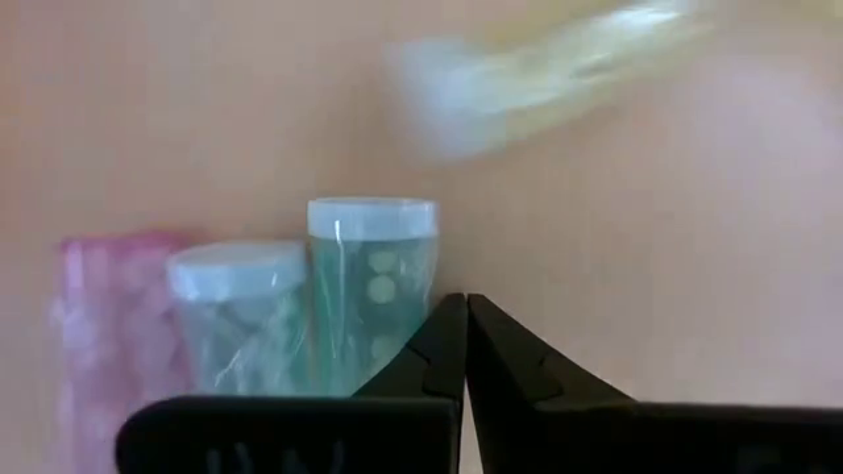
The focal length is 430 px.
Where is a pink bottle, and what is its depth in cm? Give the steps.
Pixel: (124, 354)
Opposite edges: (63, 354), (185, 352)
Apparent size = √((185 − 63)² + (354 − 352)²) = 122 px
Real size ≈ 2.9 cm
Depth = focal length × real size / apparent size = 430 × 2.9 / 122 = 10.2 cm
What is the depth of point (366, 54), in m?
0.10
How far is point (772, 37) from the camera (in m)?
0.11
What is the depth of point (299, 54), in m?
0.10
